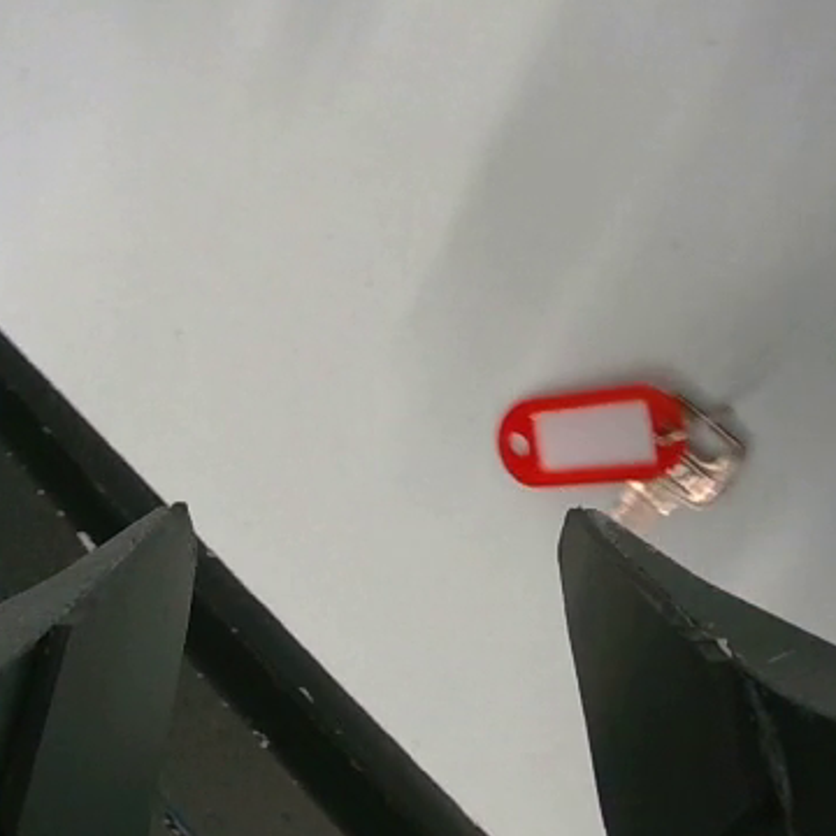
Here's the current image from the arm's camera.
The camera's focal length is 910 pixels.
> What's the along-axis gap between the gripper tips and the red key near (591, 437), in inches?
About 2.0 inches.
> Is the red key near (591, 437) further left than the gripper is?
No.
